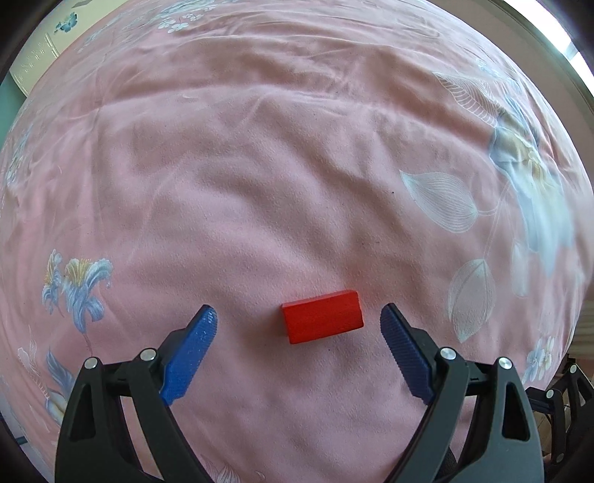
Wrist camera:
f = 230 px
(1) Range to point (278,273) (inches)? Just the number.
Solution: 5.0
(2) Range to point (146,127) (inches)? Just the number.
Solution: 5.6
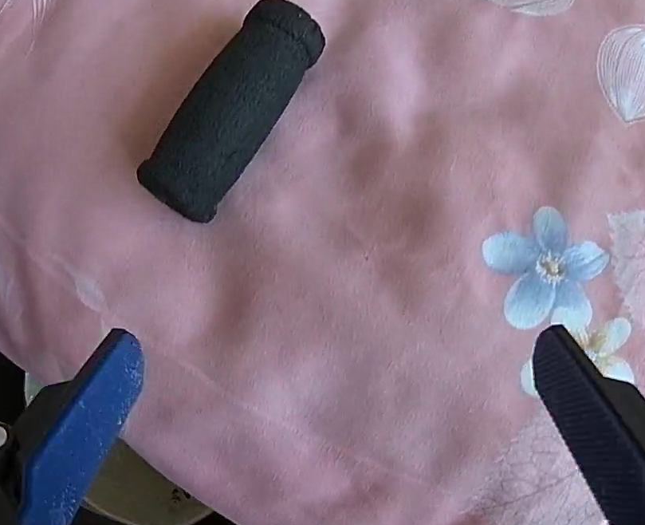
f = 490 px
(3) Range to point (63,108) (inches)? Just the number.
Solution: 7.1
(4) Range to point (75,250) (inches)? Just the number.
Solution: 6.9
